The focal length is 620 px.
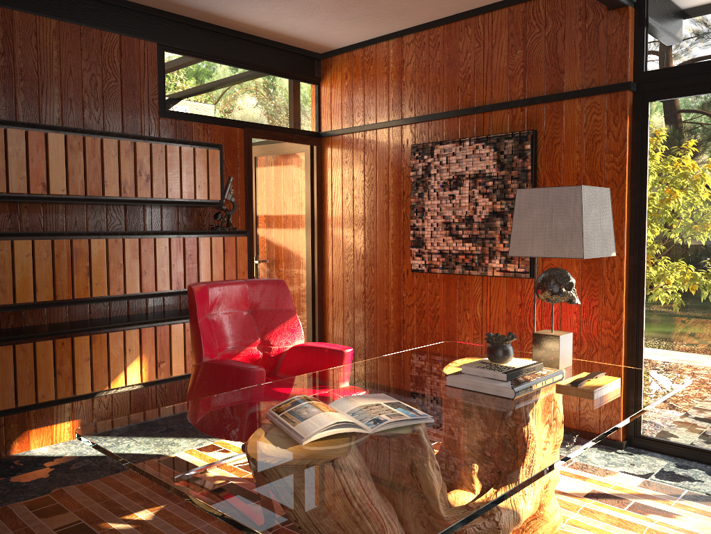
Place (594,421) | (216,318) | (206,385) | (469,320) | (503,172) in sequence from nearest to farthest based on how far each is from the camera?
(594,421)
(206,385)
(216,318)
(503,172)
(469,320)

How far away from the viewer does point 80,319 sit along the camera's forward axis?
3573 mm

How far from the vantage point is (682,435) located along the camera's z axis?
3.23 m

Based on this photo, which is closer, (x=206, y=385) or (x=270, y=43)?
(x=206, y=385)

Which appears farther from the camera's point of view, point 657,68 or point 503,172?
point 503,172

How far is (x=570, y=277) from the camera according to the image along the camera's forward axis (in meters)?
2.48

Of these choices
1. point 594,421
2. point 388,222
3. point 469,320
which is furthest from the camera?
point 388,222

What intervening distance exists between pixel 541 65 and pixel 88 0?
2642 millimetres

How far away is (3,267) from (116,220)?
82cm

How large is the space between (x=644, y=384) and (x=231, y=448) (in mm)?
1526

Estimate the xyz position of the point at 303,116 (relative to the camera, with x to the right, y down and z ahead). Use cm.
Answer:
(-40, -117, 478)

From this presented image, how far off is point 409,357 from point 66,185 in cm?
199

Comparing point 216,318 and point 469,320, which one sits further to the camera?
point 469,320

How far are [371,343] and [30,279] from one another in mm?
2390

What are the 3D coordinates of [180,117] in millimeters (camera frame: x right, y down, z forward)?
(-1139, -972, 3999)

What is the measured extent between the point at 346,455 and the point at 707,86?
2.70m

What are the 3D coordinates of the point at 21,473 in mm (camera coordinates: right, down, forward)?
(-1670, 1031, 3082)

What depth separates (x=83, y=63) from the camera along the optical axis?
139 inches

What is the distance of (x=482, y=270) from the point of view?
12.6 feet

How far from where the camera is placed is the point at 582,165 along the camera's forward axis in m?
3.44

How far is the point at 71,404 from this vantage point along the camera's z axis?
3.56 m

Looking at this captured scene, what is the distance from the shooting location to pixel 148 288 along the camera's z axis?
139 inches

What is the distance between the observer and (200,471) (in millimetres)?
1465
